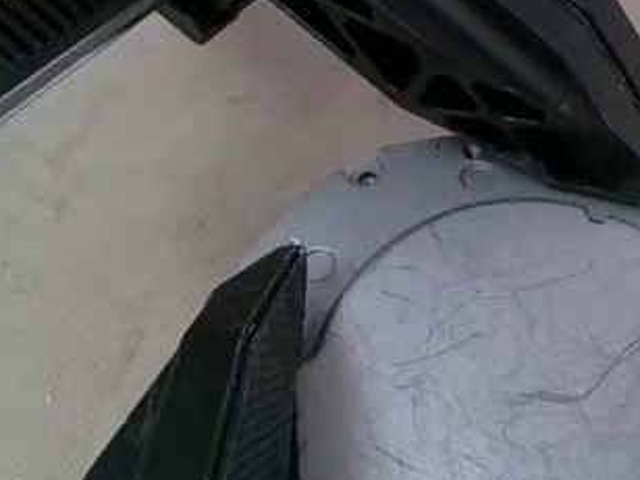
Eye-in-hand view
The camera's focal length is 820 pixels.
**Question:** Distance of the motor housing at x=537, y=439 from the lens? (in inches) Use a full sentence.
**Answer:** The range from the camera to the motor housing at x=537, y=439 is 3.6in.

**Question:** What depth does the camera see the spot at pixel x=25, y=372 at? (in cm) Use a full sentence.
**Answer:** Looking through the camera, the spot at pixel x=25, y=372 is about 14.3cm away.

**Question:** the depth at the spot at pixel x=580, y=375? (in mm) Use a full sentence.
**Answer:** The spot at pixel x=580, y=375 lies at roughly 94mm from the camera.

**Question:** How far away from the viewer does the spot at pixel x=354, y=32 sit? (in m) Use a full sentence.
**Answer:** In camera coordinates, the spot at pixel x=354, y=32 has a depth of 0.110m.

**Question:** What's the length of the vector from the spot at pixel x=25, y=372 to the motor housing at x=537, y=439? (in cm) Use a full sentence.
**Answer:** The vector from the spot at pixel x=25, y=372 to the motor housing at x=537, y=439 has a length of 8.8cm.

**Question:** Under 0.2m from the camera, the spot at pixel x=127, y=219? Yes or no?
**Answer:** Yes

